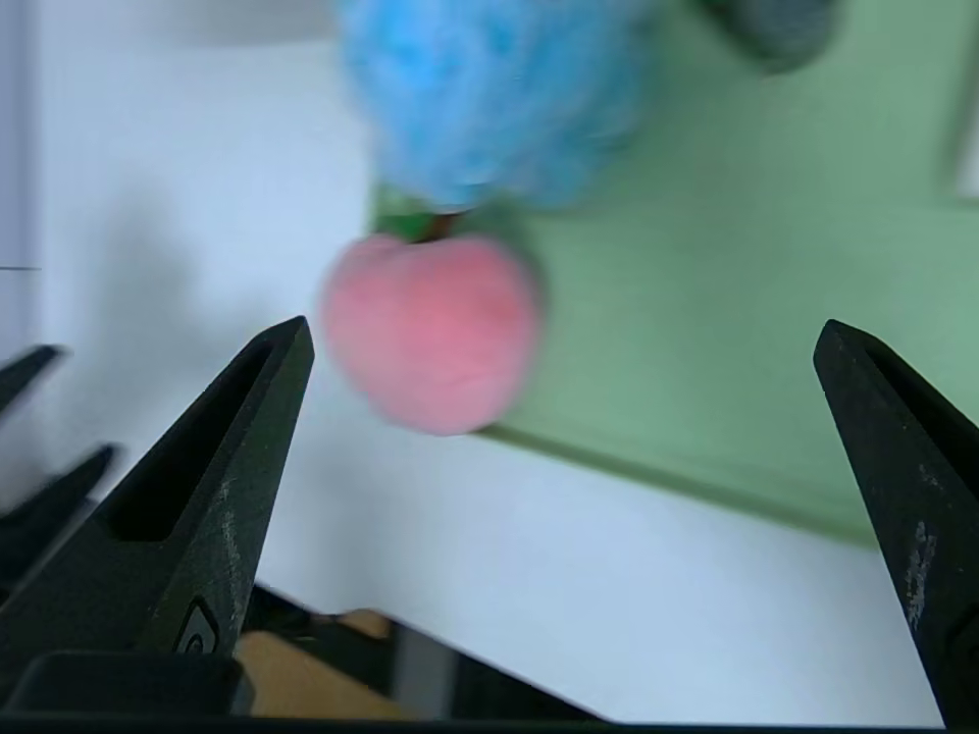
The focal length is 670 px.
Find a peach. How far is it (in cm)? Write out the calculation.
Location: (428, 330)
Opposite edges: (325, 333), (539, 338)
Apparent size = √((539 − 325)² + (338 − 333)²) = 214 px
Physical size ≈ 10.5 cm
Depth = focal length × physical size ÷ apparent size = 670 × 10.5 ÷ 214 = 32.9 cm
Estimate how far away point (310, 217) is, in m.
0.450
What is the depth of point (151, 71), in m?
0.534
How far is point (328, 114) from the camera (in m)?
0.441
